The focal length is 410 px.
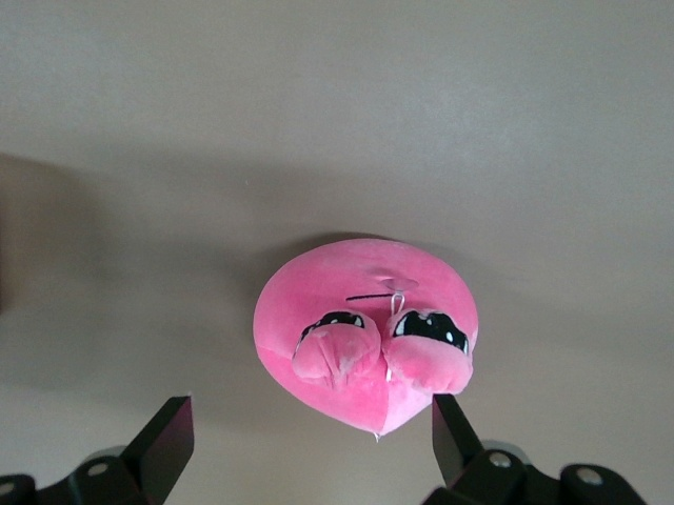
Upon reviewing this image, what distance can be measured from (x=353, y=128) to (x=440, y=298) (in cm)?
17.7

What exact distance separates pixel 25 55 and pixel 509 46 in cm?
42.9

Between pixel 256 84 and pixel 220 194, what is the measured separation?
10.6cm

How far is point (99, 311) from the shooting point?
0.427m

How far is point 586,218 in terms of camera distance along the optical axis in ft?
1.261

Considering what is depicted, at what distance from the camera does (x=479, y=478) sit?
0.097m

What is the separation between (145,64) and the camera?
1.191 ft

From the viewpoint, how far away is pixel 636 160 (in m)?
0.369

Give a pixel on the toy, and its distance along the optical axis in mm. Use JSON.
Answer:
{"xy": [363, 326], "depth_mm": 241}

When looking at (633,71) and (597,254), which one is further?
(597,254)

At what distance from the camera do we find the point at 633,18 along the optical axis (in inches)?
13.39

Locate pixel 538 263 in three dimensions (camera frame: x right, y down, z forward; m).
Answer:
(0.195, 0.009, 0.397)

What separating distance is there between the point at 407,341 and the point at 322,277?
89 mm

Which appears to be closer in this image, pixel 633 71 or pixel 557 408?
pixel 633 71

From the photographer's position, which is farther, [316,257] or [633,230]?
[633,230]

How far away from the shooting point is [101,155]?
0.385 metres

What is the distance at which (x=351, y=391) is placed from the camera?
0.902ft

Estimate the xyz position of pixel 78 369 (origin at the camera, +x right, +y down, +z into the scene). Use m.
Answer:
(-0.289, 0.128, 0.447)
